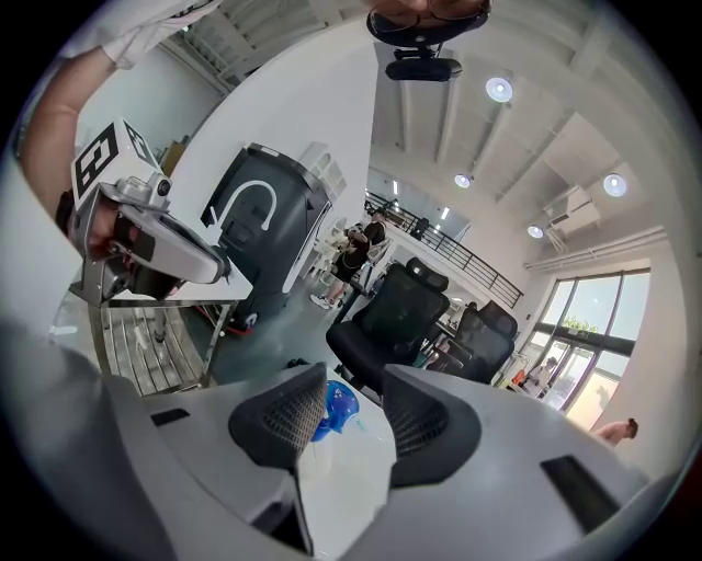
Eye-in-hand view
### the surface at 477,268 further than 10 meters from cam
No.

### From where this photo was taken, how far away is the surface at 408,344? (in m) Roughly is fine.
About 1.0 meters.

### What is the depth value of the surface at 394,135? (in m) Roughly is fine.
About 4.7 meters.

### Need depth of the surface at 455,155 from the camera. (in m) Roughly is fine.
About 4.3 meters.

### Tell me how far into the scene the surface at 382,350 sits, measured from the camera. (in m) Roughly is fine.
About 0.9 meters.

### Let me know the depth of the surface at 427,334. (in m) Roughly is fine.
About 1.0 meters.

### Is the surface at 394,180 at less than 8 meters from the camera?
Yes.

